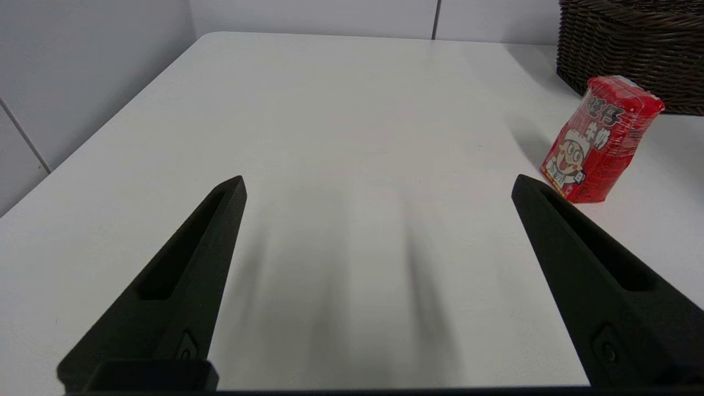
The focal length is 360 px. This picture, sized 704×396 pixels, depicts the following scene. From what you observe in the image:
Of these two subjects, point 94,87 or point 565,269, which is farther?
point 94,87

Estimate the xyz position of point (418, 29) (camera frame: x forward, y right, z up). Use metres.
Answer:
(0.583, 0.101, 0.287)

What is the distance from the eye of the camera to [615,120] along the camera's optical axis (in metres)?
0.241

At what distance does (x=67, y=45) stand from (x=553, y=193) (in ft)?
1.401

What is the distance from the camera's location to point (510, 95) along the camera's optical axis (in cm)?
43.8

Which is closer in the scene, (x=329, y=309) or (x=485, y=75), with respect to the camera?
(x=329, y=309)

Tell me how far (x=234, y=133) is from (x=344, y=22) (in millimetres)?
339

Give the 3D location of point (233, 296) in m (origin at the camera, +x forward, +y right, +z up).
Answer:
(0.210, -0.074, -0.056)

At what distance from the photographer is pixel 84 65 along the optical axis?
13.90 inches

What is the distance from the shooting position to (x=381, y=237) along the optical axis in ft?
0.819

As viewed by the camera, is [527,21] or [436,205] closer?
[436,205]

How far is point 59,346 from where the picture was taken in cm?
18.5

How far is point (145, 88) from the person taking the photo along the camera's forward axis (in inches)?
16.60

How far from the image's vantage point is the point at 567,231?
9.0 cm

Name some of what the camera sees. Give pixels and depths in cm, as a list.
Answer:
- basket (632, 44): 35.6 cm
- milk (600, 141): 25.3 cm

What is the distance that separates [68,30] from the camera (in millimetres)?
332

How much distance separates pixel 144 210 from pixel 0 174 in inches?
4.73

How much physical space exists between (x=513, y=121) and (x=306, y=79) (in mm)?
256
